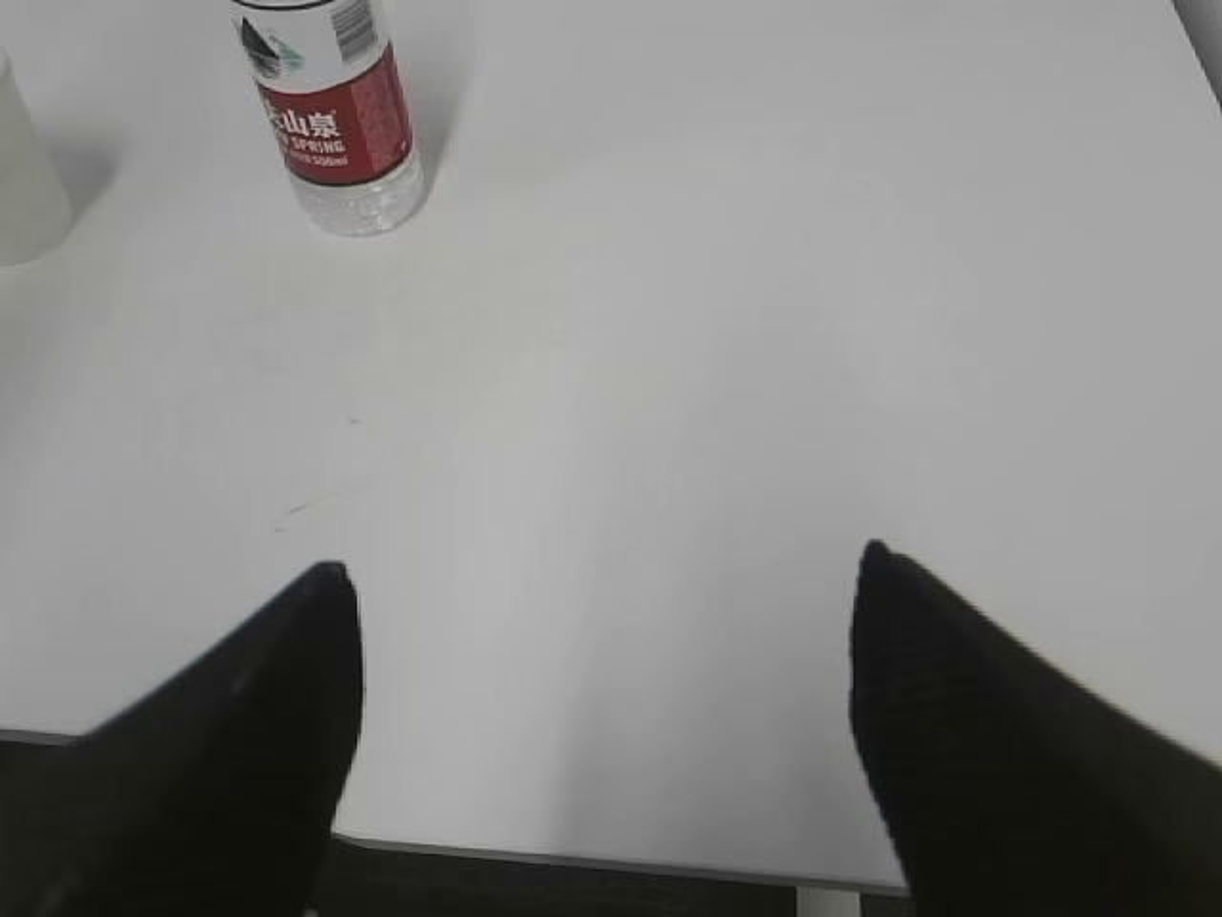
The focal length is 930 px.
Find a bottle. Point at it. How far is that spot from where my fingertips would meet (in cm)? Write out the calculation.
Where the fingertips would meet: pixel (606, 620), depth ≈ 12.1 cm
Bottle: pixel (319, 56), depth ≈ 38.9 cm
Forward = object depth - fingertip depth = 38.9 - 12.1 = 26.8 cm
Right of the fingertips ≈ -12.1 cm
Down from the fingertips ≈ -17.7 cm
Total distance = √(forward² + right² + down²) = √(26.8² + (-12.1)² + (-17.7)²) = 34.3 cm
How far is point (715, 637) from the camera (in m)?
0.35
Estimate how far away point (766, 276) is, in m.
0.45
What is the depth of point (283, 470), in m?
0.39
